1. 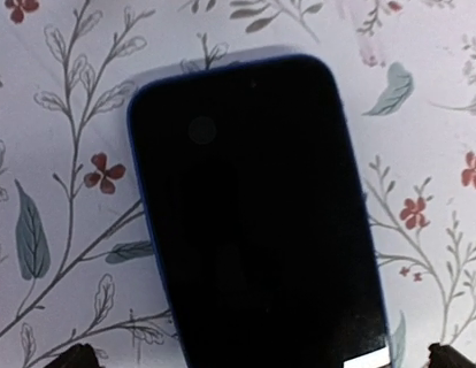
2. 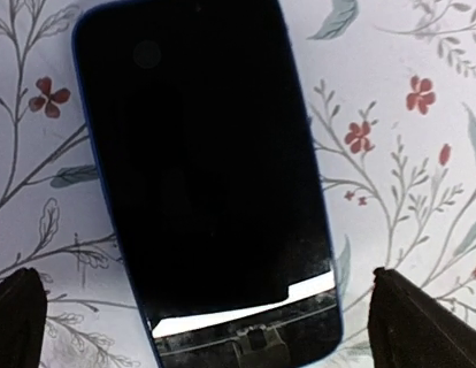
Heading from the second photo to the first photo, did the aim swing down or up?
up
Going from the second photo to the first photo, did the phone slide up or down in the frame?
down
